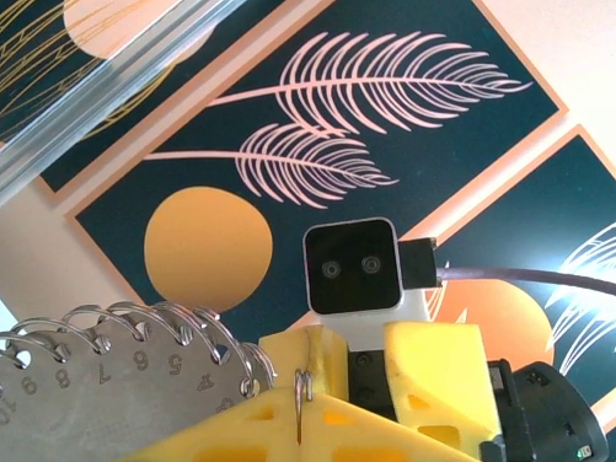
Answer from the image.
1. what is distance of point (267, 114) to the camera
66.9 centimetres.
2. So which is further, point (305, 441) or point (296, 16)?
Point (296, 16).
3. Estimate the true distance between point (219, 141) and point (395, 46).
27.3 centimetres.
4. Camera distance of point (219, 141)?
66.9 centimetres.
